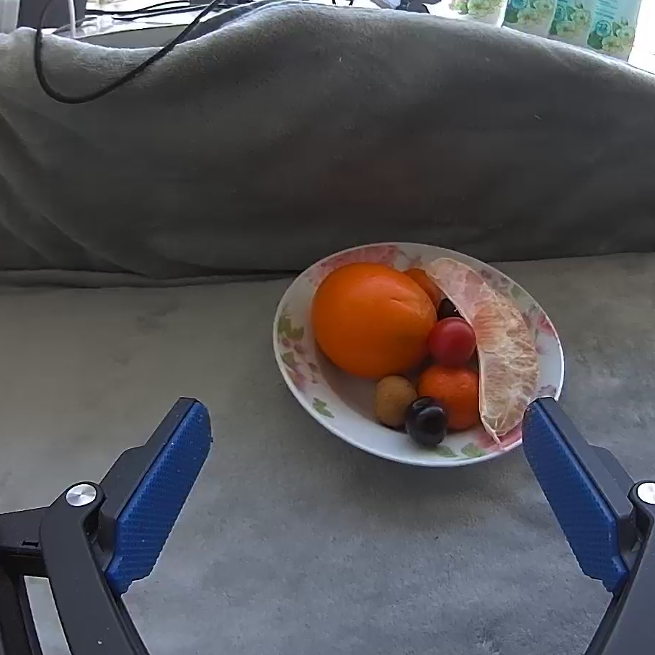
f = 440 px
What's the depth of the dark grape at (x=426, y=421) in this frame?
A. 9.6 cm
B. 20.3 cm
B. 20.3 cm
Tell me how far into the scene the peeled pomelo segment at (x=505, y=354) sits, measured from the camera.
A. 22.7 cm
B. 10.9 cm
A. 22.7 cm
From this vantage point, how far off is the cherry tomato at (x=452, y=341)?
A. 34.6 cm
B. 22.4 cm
B. 22.4 cm
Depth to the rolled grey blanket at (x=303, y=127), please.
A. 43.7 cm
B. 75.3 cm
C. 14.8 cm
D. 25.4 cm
D. 25.4 cm
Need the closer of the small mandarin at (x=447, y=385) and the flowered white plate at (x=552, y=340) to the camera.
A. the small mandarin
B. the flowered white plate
A. the small mandarin
